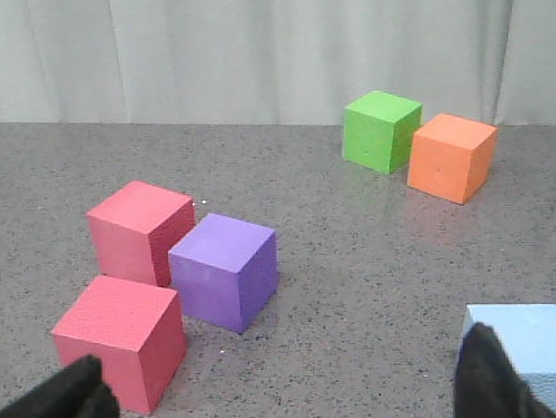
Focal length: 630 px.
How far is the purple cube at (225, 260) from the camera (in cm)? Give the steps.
Real span ≈ 8.1 cm
Edges: (208, 321), (237, 220)
Span in pixels = √((237 - 208)² + (321 - 220)²) = 105 px
Depth = focal length · real span / span in pixels = 630 · 8.1 / 105 = 48.6 cm
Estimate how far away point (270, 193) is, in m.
0.65
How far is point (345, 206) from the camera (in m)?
0.63
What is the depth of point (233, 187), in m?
0.66
